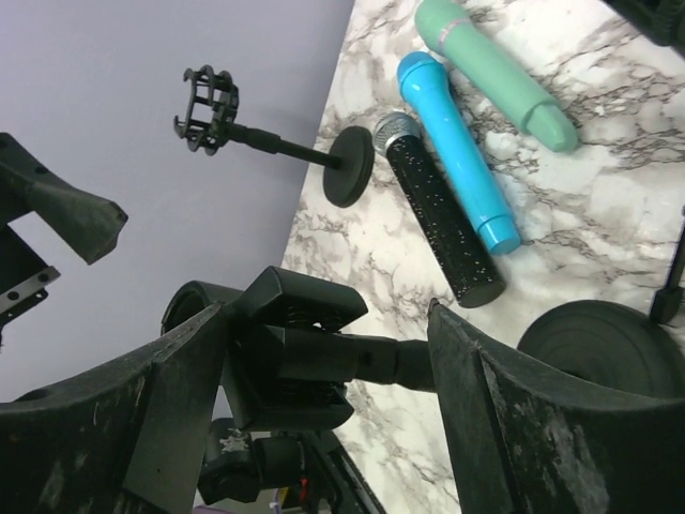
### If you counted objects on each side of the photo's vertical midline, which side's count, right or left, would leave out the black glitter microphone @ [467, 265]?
left

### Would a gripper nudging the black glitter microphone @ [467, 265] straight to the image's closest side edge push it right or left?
right

